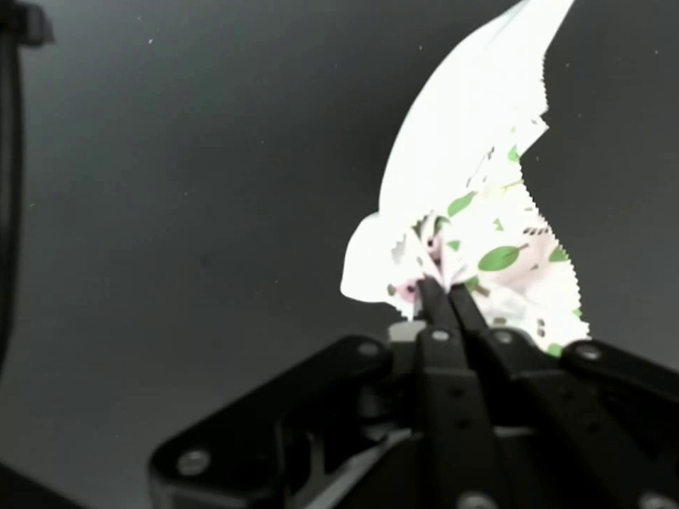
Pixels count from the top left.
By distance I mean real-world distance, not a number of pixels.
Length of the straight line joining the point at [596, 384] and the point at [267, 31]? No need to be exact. 27 centimetres
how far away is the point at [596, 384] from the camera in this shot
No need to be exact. 11 centimetres
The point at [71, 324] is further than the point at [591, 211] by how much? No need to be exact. 6 centimetres
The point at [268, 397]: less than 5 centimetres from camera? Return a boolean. False
